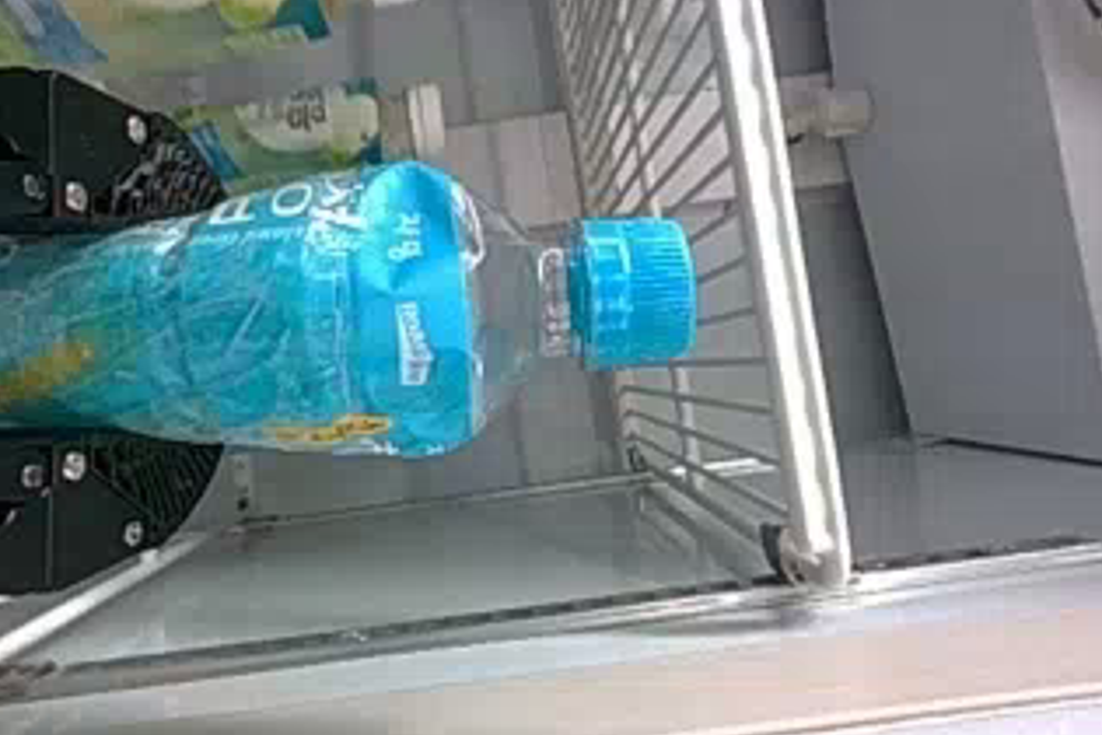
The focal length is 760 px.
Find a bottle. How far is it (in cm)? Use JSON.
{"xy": [327, 320], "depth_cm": 13.2}
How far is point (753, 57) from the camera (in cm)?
23.0
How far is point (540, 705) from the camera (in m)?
0.194
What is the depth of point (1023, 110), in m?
0.385
